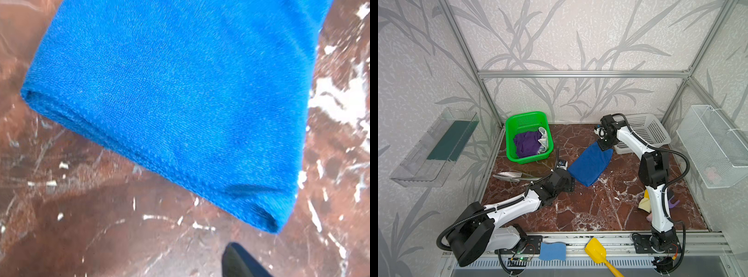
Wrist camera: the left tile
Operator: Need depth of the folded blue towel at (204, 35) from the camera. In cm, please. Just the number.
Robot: 19.5
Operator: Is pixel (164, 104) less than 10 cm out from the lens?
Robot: no
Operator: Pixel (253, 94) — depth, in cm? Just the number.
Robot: 20.4
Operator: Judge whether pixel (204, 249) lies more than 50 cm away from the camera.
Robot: no
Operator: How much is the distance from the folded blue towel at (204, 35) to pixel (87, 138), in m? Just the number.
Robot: 0.096
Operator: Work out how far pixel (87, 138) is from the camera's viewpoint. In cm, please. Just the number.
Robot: 17.2
